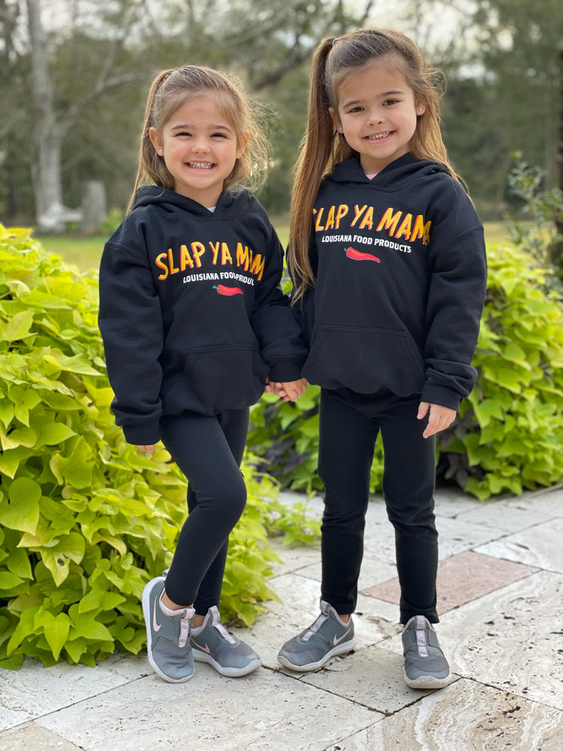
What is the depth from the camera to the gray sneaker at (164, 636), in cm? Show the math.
Edge pixels: (163, 576), (175, 683)
True size across the view ≈ 30.7 cm
Size in the image = √((175 − 163)² + (683 − 576)²) = 108 px
Focal length ≈ 850 px
Depth = focal length × true size / size in the image = 850 × 30.7 / 108 = 241.6 cm
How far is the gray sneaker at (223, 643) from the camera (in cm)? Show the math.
Edge pixels: (208, 609), (258, 668)
True size across the view ≈ 22.8 cm
Size in the image = √((258 − 208)² + (668 − 609)²) = 77 px
Depth = focal length × true size / size in the image = 850 × 22.8 / 77 = 251.7 cm
